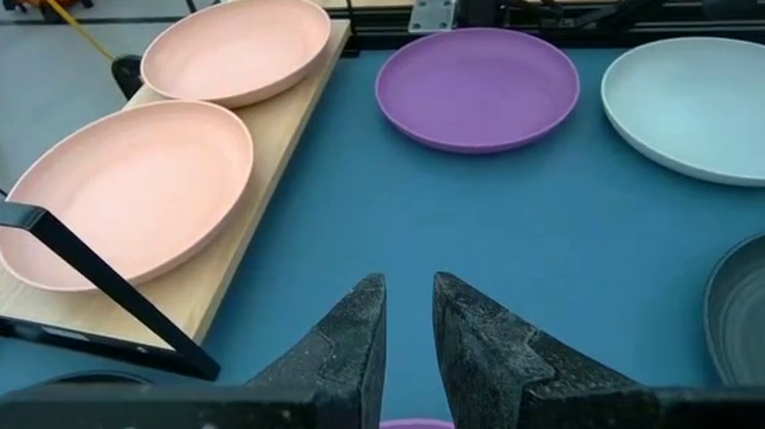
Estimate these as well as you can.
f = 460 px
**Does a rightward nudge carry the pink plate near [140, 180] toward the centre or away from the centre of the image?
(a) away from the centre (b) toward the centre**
b

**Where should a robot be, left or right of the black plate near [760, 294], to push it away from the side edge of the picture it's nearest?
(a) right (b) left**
a

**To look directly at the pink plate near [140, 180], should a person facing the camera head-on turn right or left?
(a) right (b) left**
a

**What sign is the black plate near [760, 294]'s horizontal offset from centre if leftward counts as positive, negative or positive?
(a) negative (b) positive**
a

